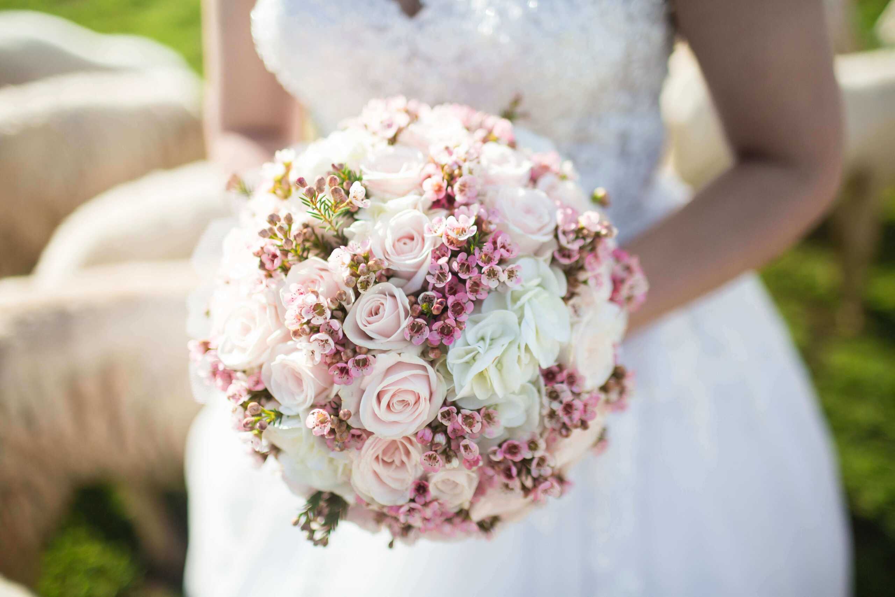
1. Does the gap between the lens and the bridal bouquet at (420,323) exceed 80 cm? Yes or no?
No
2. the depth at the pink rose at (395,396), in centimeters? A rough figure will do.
37 cm
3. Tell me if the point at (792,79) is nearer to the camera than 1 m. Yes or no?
Yes
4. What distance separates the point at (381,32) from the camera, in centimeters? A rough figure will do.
56 cm
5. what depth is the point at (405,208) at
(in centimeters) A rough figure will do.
40 cm
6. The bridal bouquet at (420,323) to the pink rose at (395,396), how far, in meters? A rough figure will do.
0.04 m
